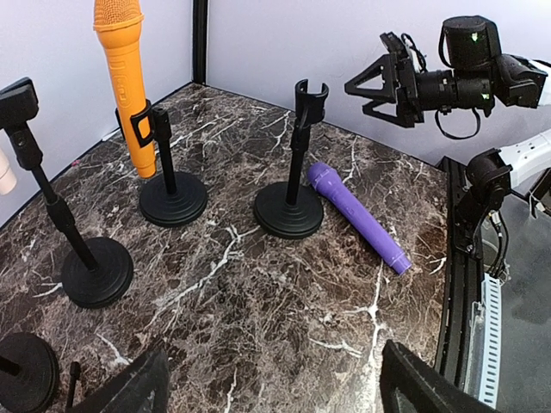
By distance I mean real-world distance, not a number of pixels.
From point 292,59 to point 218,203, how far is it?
447 millimetres

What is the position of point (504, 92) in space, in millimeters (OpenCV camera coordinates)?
(309, -150, 278)

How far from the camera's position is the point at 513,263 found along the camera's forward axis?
0.442 metres

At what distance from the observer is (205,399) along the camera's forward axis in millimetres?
276

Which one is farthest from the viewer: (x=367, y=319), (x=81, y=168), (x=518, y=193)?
(x=518, y=193)

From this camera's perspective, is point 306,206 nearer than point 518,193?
Yes

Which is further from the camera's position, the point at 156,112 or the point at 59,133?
the point at 59,133

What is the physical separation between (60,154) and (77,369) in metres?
0.421

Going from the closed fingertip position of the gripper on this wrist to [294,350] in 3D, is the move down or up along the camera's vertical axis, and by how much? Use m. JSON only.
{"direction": "down", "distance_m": 0.118}

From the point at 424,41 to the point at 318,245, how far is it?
500mm

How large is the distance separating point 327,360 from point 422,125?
1.935 ft

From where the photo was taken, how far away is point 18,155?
0.189 m

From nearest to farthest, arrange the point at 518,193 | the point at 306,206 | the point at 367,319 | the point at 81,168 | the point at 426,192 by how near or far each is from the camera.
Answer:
the point at 367,319
the point at 306,206
the point at 81,168
the point at 426,192
the point at 518,193

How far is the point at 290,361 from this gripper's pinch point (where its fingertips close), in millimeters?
259

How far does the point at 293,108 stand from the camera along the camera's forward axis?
2.555 ft

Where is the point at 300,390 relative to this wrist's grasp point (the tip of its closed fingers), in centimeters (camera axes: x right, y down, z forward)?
(3.5, 15.5, 20.1)

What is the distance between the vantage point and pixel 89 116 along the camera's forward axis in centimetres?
52.2

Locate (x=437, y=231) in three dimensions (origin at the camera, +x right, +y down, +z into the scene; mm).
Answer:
(312, 44, 482)

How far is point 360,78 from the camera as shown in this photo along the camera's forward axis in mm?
363

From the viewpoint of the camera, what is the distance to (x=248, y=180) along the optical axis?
0.515 meters

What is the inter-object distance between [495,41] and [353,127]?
490 mm

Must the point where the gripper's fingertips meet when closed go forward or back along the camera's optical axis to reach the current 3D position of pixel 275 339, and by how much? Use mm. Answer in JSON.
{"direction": "forward", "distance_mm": 242}

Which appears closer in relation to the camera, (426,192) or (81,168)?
(81,168)

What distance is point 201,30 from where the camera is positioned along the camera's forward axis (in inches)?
27.65

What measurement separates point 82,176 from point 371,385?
0.577m

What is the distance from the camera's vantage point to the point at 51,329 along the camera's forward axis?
0.293 meters

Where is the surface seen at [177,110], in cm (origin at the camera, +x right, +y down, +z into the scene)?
(-21.4, -23.0, 65.3)
